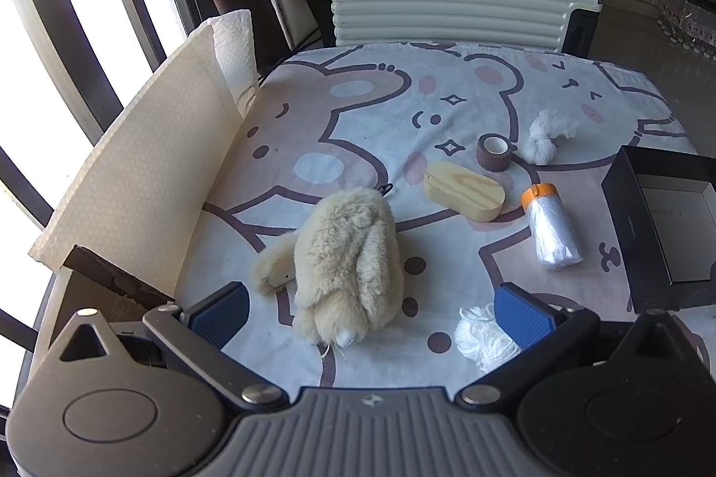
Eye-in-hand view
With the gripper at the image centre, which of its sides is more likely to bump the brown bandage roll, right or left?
Right
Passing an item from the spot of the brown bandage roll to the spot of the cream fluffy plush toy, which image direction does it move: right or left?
Left
